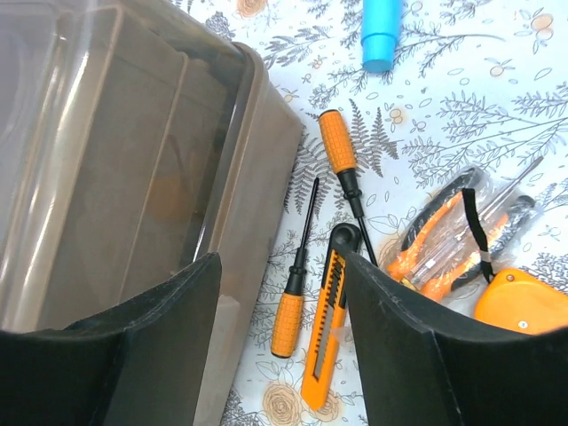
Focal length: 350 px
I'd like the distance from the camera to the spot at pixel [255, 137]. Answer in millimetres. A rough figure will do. About 242 mm.
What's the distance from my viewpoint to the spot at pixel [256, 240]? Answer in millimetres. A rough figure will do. About 290 mm.
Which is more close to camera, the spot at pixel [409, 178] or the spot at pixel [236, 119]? The spot at pixel [236, 119].
